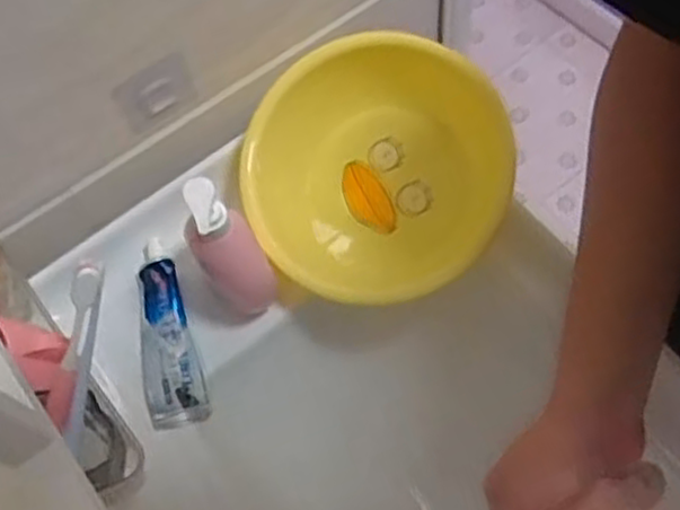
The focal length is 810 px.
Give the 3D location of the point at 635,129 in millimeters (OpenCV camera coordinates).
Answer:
(182, -78, 490)

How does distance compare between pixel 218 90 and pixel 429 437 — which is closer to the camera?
pixel 218 90

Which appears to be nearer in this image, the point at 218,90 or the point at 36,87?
the point at 36,87

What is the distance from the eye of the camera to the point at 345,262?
70.9 centimetres

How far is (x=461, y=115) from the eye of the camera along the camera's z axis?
0.745 metres

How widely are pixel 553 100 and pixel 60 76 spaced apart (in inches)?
47.83

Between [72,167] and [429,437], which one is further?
[429,437]

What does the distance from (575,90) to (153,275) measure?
116.7 cm

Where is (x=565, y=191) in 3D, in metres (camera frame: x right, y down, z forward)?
(0.446, -0.126, 1.579)

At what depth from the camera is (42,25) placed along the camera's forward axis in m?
0.569

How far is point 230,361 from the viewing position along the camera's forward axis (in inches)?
28.28

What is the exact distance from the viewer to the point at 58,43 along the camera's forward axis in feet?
1.929

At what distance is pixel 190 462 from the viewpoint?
2.289 feet

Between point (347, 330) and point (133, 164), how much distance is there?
248mm

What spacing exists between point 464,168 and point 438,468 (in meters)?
0.304

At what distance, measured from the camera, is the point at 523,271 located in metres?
0.813

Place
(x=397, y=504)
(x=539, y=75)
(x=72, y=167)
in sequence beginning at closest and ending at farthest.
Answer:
(x=72, y=167) < (x=397, y=504) < (x=539, y=75)

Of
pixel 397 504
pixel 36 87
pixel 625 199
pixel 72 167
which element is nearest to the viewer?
pixel 625 199

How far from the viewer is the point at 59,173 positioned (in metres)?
0.694

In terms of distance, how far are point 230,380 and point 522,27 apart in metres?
1.272

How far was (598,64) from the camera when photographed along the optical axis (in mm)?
1653

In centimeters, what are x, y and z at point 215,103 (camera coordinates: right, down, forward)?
(-11.3, -13.8, 74.2)

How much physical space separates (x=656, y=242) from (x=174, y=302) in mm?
398
